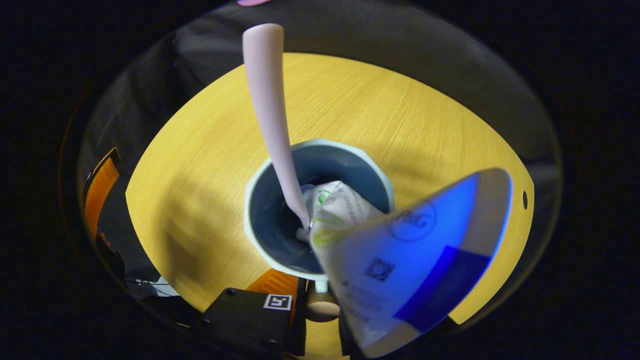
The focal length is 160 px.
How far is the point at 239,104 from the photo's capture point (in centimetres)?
26.5

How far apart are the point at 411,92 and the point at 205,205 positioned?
458 mm

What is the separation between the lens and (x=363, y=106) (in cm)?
23.5

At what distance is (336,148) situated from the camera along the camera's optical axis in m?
0.086

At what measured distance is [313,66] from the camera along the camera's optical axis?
293 mm

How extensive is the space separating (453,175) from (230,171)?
1.135 ft

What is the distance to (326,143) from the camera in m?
0.085

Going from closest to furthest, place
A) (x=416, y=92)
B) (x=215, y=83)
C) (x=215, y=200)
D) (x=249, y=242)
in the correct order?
(x=249, y=242) → (x=215, y=200) → (x=416, y=92) → (x=215, y=83)

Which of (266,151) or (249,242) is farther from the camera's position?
(266,151)

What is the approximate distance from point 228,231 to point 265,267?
7.7cm

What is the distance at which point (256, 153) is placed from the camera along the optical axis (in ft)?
0.726

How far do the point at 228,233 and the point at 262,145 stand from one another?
0.155 meters

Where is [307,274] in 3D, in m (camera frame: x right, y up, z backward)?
(-0.007, -0.051, -0.068)

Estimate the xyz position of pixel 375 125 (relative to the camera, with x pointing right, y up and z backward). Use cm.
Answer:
(8.5, 10.2, -22.1)

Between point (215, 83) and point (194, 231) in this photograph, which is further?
point (215, 83)

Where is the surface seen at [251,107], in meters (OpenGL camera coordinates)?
(-0.135, 0.170, -0.257)

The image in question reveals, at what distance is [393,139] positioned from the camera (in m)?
0.211

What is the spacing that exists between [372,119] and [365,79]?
5.58 inches

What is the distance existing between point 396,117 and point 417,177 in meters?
0.122

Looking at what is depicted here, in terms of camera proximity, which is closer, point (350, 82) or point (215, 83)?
point (350, 82)

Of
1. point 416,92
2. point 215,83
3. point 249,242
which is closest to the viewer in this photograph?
point 249,242

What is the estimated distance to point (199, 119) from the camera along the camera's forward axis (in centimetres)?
27.1

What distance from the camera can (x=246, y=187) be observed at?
0.206 m
